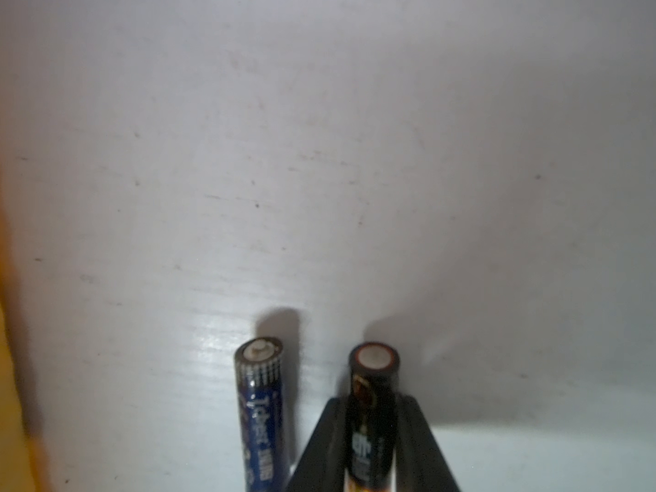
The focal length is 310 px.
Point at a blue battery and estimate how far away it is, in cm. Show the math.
Pixel: (259, 417)
Edge pixels: (240, 426), (282, 423)
Size in the image = √((282 − 240)² + (426 − 423)²) = 42 px
Actual size ≈ 1.1 cm
Depth = focal length × actual size / size in the image = 310 × 1.1 / 42 = 8.1 cm
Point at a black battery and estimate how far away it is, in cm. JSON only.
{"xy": [372, 421], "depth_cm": 7.9}
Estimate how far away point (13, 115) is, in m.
0.08
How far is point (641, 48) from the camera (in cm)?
6.8
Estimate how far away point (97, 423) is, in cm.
10.0
